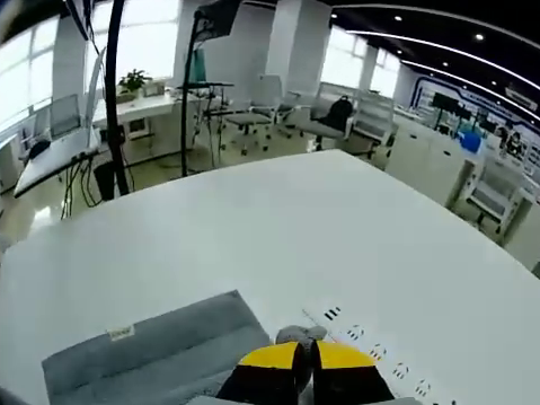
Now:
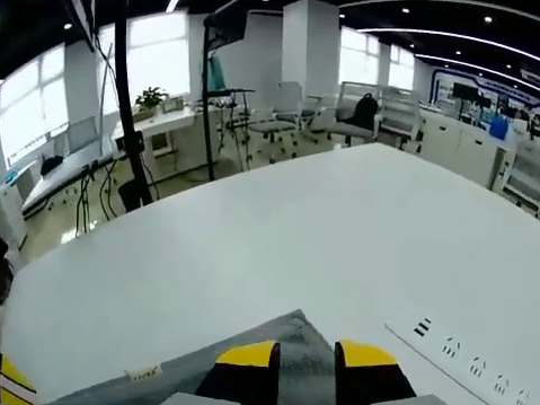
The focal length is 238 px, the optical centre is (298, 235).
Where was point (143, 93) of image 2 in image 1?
[128, 74]
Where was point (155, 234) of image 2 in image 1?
[131, 222]
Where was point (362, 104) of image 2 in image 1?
[337, 106]
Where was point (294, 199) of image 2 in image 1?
[248, 200]
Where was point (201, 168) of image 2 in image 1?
[174, 154]
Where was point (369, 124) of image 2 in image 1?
[341, 126]
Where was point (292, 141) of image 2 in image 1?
[266, 134]
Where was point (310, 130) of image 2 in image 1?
[285, 125]
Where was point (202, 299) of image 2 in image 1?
[167, 278]
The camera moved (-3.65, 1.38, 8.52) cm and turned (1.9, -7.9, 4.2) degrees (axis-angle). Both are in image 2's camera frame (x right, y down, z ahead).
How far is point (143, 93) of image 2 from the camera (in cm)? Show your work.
Match in image 1: (128, 74)
Lens distortion: too large to triangulate
Depth: about 201.3 cm
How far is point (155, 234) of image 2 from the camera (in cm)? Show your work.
Match in image 1: (131, 222)
Lens distortion: too large to triangulate
Depth: about 35.2 cm
